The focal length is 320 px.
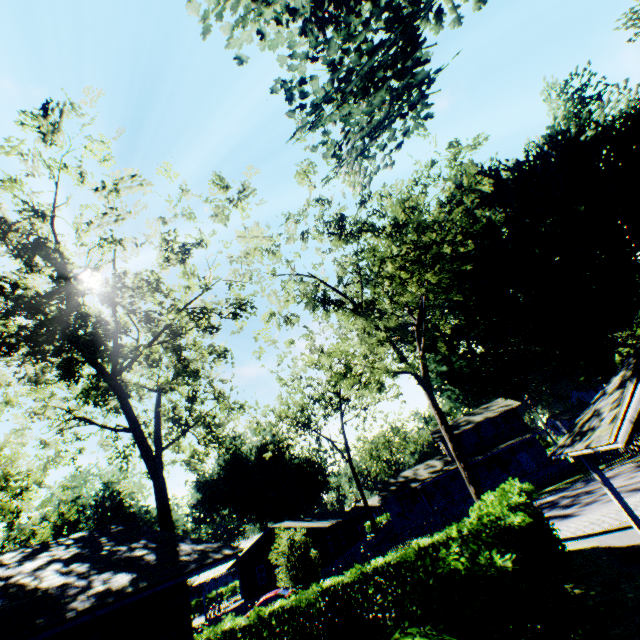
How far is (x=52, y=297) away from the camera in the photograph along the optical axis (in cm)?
1523

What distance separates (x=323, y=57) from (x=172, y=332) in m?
12.9

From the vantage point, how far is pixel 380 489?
43812mm

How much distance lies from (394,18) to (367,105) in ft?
5.27

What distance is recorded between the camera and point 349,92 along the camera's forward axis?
6.36 meters

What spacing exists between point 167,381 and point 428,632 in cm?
2006

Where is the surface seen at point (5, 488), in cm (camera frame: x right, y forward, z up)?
(-1929, 1962, -1033)

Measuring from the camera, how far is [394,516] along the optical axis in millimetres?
39875

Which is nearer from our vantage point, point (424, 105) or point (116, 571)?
point (116, 571)

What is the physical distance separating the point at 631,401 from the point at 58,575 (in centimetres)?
1097

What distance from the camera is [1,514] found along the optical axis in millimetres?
20484

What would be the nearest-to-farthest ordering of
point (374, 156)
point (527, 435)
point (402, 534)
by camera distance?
point (374, 156), point (527, 435), point (402, 534)

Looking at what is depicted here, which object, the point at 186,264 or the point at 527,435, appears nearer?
the point at 186,264

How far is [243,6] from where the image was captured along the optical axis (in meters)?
7.54

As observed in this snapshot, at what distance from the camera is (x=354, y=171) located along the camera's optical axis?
54.1ft

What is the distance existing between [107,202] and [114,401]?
615 inches

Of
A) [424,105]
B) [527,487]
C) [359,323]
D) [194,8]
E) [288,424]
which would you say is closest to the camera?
[194,8]

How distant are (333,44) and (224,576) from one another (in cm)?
10306

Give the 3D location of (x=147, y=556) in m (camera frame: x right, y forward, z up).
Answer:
(-3.74, 6.93, -5.12)

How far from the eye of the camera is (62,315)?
1326 centimetres

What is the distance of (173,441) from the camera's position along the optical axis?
642 inches

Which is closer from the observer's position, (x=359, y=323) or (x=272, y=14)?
(x=272, y=14)

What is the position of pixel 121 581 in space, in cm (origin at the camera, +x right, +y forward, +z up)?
(-353, 569, -465)
